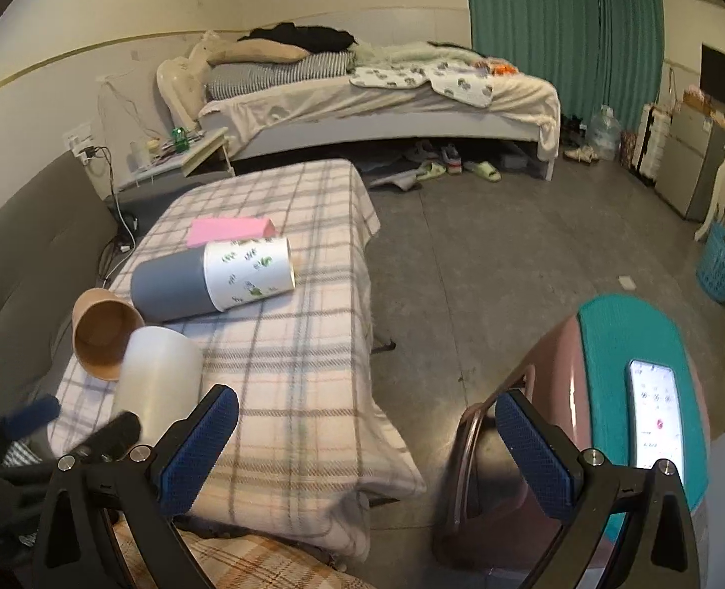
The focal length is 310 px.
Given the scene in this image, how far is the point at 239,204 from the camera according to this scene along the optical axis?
49.1 centimetres

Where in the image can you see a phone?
(655, 414)

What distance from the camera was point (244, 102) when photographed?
4.305 ft

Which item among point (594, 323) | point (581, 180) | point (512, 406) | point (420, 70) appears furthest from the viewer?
point (581, 180)

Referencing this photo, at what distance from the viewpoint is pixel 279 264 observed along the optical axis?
280 mm

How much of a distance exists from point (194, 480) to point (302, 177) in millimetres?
539

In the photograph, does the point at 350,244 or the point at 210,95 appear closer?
the point at 350,244

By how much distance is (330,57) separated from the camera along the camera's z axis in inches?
53.77

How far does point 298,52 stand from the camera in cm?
129.8

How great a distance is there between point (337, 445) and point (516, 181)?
177.5 cm

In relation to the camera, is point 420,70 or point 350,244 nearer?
point 350,244

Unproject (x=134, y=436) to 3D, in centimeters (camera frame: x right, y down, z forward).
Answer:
(-12.1, 7.4, 11.8)

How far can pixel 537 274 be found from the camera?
3.311 feet

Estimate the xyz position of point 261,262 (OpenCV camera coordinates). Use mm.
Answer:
(-93, -30, 276)

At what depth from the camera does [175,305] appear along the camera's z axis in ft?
0.89

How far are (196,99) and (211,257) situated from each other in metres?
1.73

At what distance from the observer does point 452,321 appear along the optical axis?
91.3 cm

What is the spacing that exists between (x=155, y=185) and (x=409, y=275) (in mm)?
986
